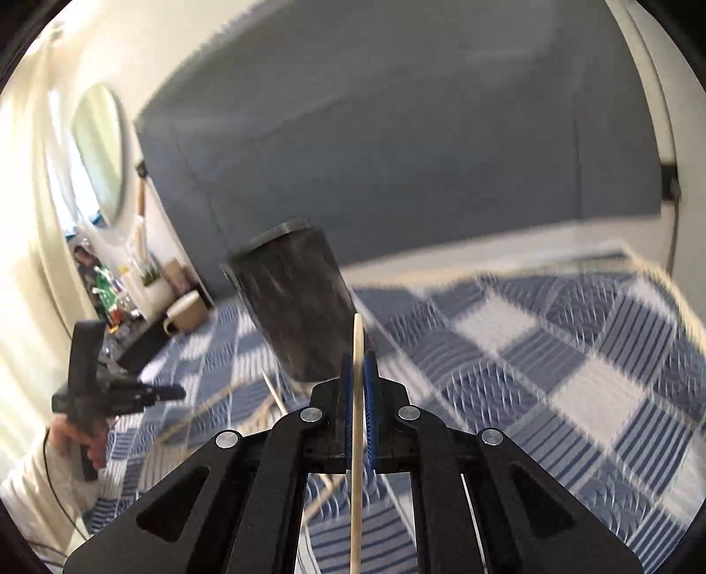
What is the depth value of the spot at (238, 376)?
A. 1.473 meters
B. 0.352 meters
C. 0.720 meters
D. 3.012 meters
B
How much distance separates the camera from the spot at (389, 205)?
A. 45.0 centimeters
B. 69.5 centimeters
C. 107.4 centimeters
A
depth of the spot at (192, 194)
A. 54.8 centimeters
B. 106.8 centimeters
A
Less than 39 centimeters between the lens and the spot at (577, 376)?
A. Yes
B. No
A
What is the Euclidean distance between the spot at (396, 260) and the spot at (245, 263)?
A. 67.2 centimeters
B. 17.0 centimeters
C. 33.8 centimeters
C
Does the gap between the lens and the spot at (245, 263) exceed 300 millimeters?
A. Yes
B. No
B
